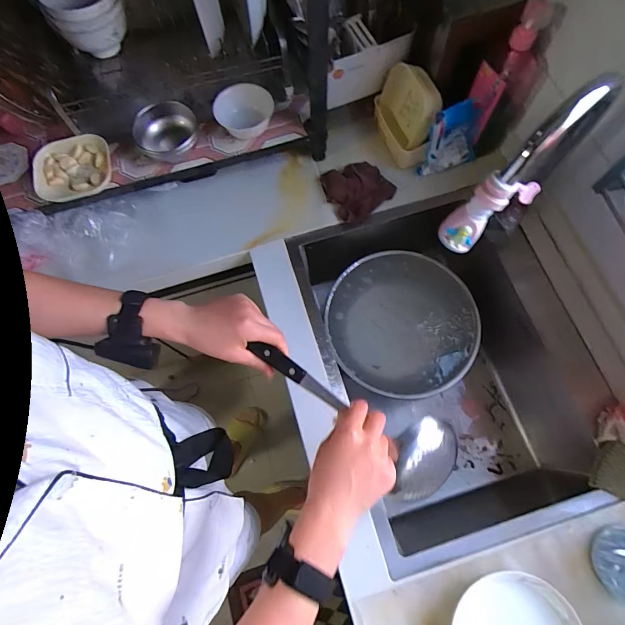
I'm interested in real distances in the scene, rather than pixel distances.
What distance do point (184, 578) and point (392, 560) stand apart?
0.323 m

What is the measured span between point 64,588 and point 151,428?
15.9 cm

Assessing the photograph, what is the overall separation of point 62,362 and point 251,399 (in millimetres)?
1190

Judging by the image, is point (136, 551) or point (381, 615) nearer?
point (136, 551)

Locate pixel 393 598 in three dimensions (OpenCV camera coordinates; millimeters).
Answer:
(118, 419, 549)

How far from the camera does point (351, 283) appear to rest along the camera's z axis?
79.7cm

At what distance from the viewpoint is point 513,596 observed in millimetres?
537

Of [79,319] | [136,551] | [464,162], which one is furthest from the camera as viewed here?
[464,162]

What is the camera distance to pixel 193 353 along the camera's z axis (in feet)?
4.680

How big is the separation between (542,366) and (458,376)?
0.446 meters

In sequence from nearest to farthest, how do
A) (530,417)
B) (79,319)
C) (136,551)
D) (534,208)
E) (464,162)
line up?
(136,551)
(79,319)
(534,208)
(464,162)
(530,417)

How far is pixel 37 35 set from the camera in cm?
66.0

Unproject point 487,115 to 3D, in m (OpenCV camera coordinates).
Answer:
(0.321, -0.361, 0.686)

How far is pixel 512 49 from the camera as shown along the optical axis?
2.043 feet

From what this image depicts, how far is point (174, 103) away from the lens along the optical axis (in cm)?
69.1

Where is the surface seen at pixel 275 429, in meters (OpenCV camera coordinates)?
(-0.139, 0.440, 1.409)

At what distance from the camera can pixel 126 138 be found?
75.0 cm

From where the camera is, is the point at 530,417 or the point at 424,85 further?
the point at 530,417

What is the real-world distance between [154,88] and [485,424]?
95.2cm

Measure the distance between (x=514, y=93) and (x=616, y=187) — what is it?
0.246 m

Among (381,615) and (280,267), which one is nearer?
(381,615)

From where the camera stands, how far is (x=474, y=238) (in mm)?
486

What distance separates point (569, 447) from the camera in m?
0.962
